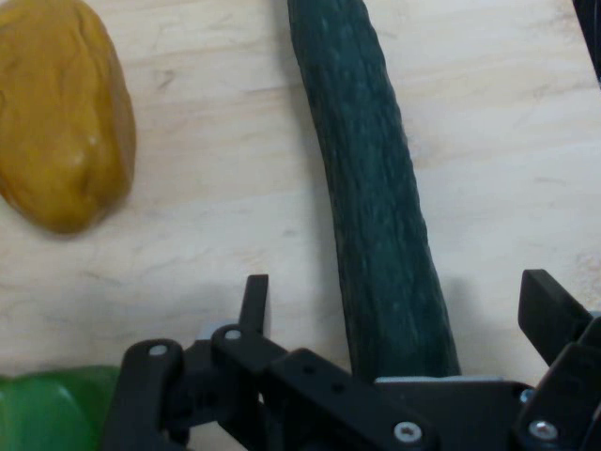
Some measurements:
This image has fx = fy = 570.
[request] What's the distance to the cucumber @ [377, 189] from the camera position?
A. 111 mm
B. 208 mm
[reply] B.
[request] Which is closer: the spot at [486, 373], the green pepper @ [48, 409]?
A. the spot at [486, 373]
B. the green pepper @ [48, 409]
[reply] B.
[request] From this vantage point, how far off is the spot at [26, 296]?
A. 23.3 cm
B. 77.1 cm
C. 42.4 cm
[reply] A.
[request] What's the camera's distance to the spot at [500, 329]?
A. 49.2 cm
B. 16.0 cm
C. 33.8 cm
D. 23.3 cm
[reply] D.
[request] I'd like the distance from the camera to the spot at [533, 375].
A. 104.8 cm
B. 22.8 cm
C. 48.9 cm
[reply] B.
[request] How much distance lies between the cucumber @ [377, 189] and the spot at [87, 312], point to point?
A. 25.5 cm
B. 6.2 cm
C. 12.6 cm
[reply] C.
